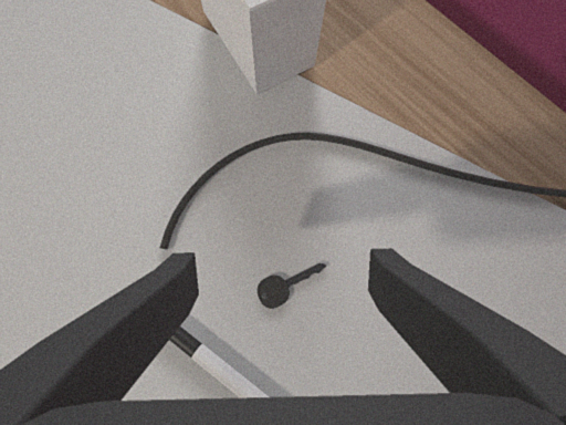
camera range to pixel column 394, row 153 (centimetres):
21.7
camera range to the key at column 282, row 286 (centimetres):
19.5
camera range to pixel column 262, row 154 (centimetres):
22.0
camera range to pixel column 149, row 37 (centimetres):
24.2
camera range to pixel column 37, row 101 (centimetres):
22.6
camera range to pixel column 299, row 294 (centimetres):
19.7
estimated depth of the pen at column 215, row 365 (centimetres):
17.7
